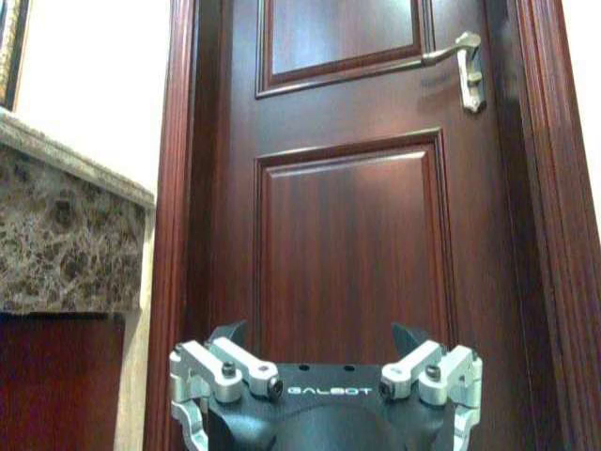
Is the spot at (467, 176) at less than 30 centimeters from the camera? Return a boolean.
False
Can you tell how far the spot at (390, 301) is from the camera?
Around 0.644 meters.
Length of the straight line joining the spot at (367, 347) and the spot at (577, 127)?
Best guess: 0.462 meters.
